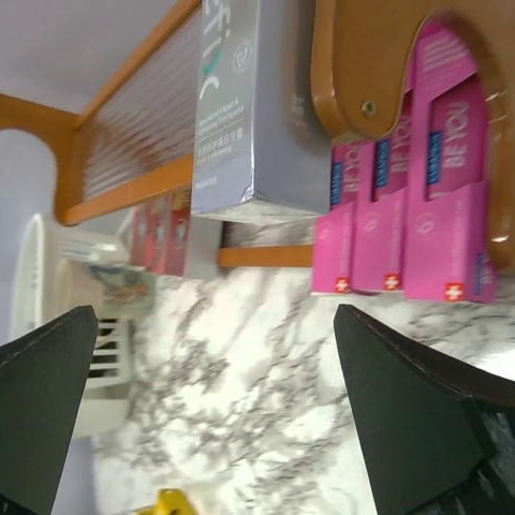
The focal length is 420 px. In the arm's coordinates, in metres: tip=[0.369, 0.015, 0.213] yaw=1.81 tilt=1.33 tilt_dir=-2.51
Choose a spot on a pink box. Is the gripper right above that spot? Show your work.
Pink box: at (447, 267)
Going straight down, the gripper lands at: (496, 332)
Gap right in the image ~ 0.009 m (measured parallel to the ground, though from here the point appears left of the landing spot)
Gap up in the image ~ 0.032 m
Image right, in the arm's axes = (cos(yaw), sin(yaw)) = (cos(1.81), sin(1.81)) = (-0.237, 0.972)
Image up, in the arm's axes = (-sin(yaw), cos(yaw)) = (-0.972, -0.237)
Move = gap right * image right + gap up * image up = 0.009 * (-0.237, 0.972) + 0.032 * (-0.972, -0.237) = (-0.033, 0.001) m
Target = tip + move = (0.369, 0.015) + (-0.033, 0.001) = (0.336, 0.016) m
Length of the move = sqrt((-0.033)**2 + 0.001**2) = 0.033 m
Lined up (within 0.02 m)? 0.033 >= 0.02, so no
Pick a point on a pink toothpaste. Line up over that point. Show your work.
Pink toothpaste: at (457, 136)
Going straight down, the gripper lands at: (496, 332)
Gap right in the image ~ 0.021 m (measured parallel to the ground, though from here the point appears left of the landing spot)
Gap up in the image ~ 0.105 m
Image right, in the arm's axes = (cos(yaw), sin(yaw)) = (cos(1.81), sin(1.81)) = (-0.237, 0.972)
Image up, in the arm's axes = (-sin(yaw), cos(yaw)) = (-0.972, -0.237)
Move = gap right * image right + gap up * image up = 0.021 * (-0.237, 0.972) + 0.105 * (-0.972, -0.237) = (-0.107, -0.004) m
Target = tip + move = (0.369, 0.015) + (-0.107, -0.004) = (0.262, 0.011) m
Length of the move = sqrt((-0.107)**2 + (-0.004)**2) = 0.107 m
Lined up before moving (within 0.02 m)? 0.107 >= 0.02, so no
